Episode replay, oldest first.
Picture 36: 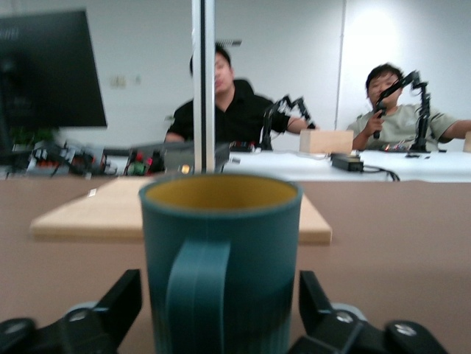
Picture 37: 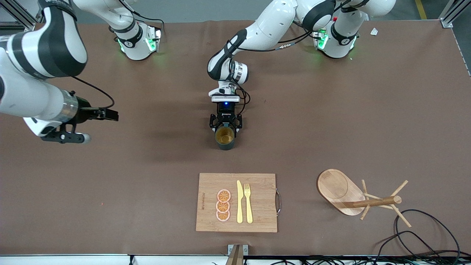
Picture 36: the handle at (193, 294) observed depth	0.093 metres
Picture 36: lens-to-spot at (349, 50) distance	2.995 metres
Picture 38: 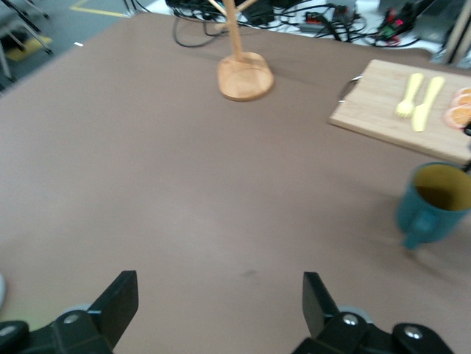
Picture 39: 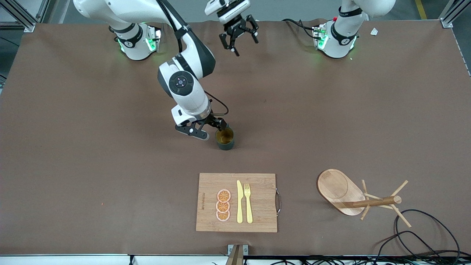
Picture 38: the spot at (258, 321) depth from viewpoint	0.399 metres
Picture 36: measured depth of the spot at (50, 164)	0.661 metres
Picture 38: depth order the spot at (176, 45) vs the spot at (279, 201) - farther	the spot at (176, 45)
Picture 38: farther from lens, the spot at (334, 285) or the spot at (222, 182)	the spot at (222, 182)
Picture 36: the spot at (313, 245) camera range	0.300 metres
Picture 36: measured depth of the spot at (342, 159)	0.812 metres
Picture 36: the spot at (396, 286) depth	0.226 metres
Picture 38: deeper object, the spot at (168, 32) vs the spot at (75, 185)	the spot at (168, 32)
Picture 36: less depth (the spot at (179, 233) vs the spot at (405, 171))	the spot at (179, 233)
